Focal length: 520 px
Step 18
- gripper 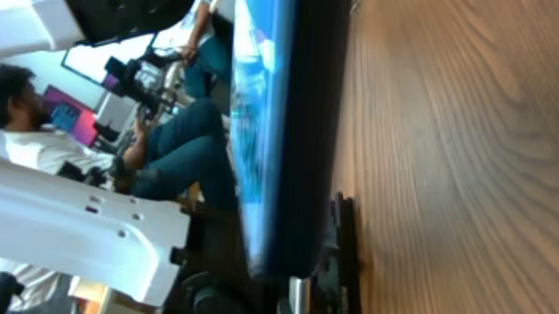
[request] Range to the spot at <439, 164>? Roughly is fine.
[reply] Roughly 45 cm.
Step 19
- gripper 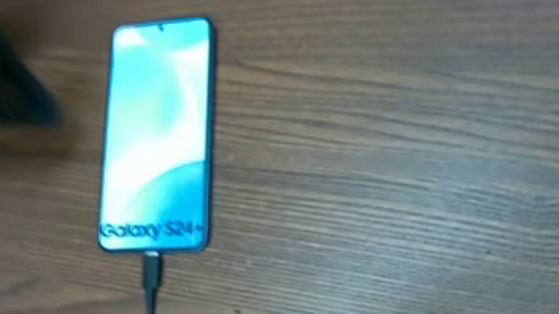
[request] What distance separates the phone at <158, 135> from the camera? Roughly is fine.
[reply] Roughly 35 cm.
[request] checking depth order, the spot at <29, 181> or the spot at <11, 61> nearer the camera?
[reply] The spot at <11, 61>.
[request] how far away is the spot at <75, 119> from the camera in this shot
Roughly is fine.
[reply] Roughly 37 cm.
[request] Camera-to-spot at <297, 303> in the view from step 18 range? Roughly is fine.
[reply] Roughly 8 cm.
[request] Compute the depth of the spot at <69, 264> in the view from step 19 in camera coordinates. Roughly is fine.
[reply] Roughly 35 cm.
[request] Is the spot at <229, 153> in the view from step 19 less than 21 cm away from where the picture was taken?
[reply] No.
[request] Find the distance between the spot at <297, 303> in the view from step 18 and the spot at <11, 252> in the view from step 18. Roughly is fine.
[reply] Roughly 32 cm.
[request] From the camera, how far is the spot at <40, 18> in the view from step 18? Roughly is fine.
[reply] Roughly 25 cm.
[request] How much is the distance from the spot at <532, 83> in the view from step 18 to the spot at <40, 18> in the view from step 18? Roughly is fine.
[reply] Roughly 34 cm.
